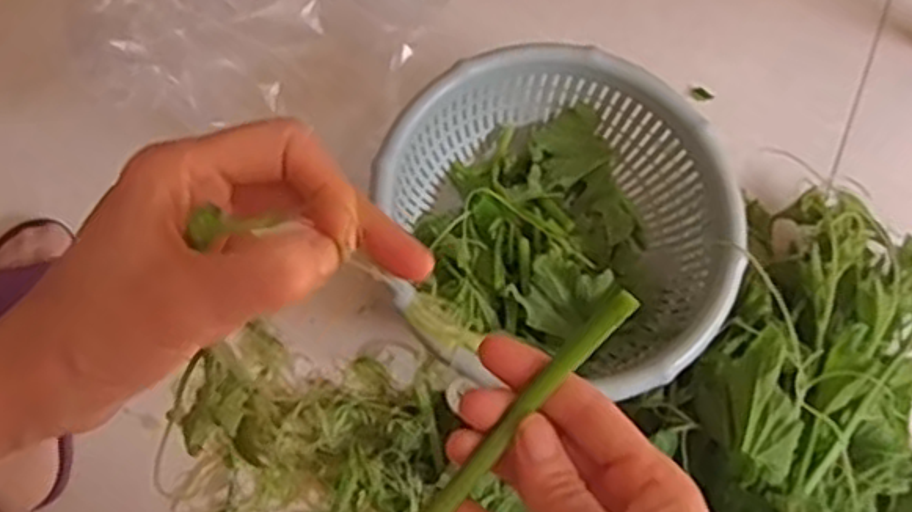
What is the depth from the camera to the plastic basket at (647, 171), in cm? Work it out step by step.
Edge pixels: (432, 82), (725, 321)
True size across the view ~ 30.9 cm
Size in the image = sqrt((725 - 432)**2 + (321 - 82)**2) = 378 px
Focal length ~ 910 px
Depth = focal length * true size / size in the image = 910 * 30.9 / 378 = 74.4 cm
